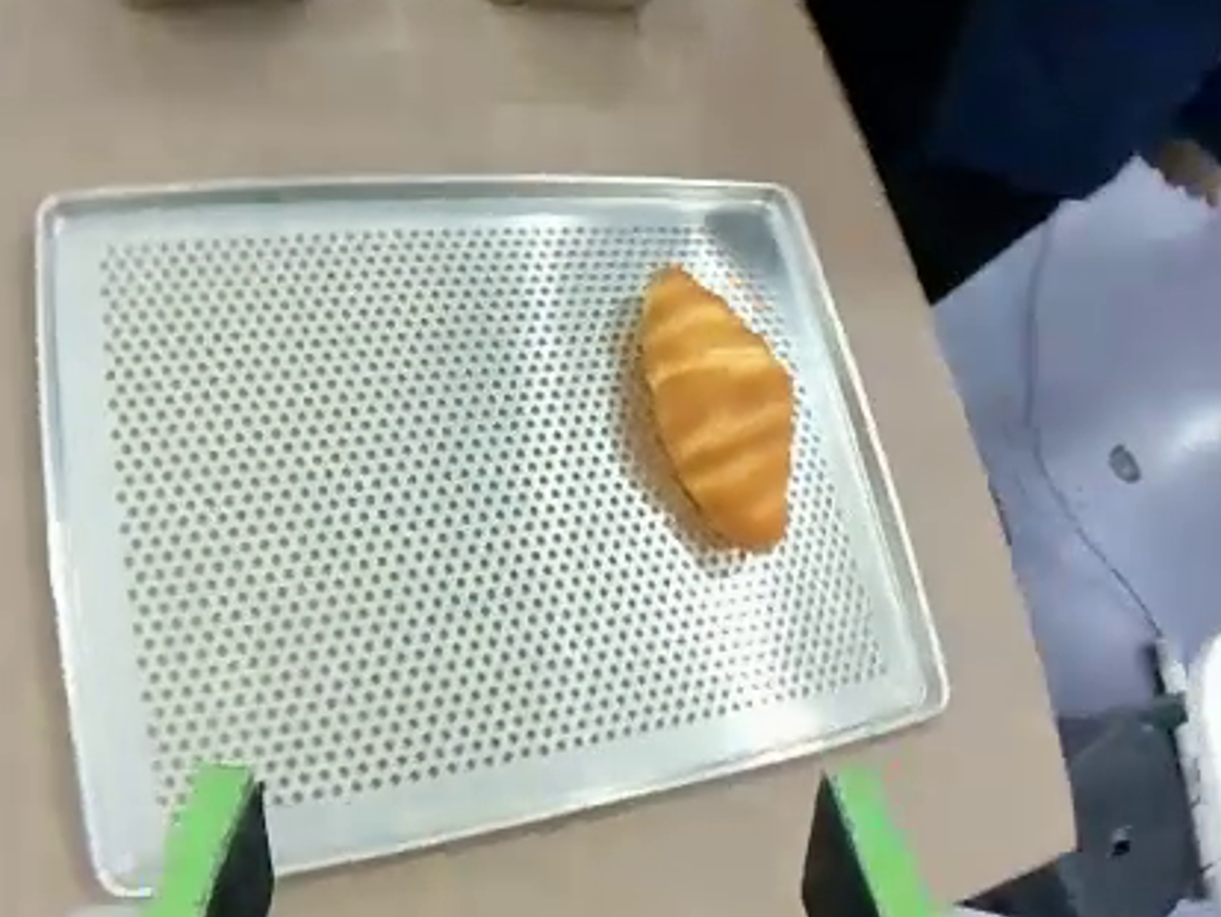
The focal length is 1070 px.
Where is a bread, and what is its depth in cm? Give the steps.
Location: (721, 387)
Endpoints: (697, 283), (753, 546)
Apparent span = sqrt((753 - 697)**2 + (546 - 283)**2) = 269 px
Physical span ~ 13.0 cm
Depth = focal length * physical span / apparent span = 1070 * 13.0 / 269 = 51.7 cm
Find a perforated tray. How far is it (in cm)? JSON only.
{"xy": [378, 555], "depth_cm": 45.3}
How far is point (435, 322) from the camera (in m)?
0.499
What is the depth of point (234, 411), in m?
0.455
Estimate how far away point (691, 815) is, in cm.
46.2
